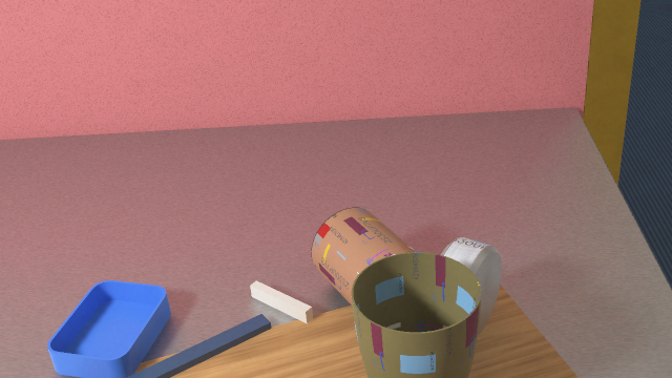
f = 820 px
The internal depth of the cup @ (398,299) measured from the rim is 0.110 m.
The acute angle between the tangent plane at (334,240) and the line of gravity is 47°.
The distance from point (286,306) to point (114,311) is 0.164 m.
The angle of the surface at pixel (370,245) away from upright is 78°.
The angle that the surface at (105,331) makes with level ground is 0°.
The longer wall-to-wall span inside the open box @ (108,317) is 0.097 m.
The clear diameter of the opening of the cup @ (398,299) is 0.091 m.
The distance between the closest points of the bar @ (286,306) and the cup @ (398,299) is 0.100 m.
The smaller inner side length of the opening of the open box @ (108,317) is 0.071 m.
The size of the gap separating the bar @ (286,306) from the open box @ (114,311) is 0.077 m.
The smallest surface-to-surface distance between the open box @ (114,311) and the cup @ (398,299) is 0.204 m.
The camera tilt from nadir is 59°.
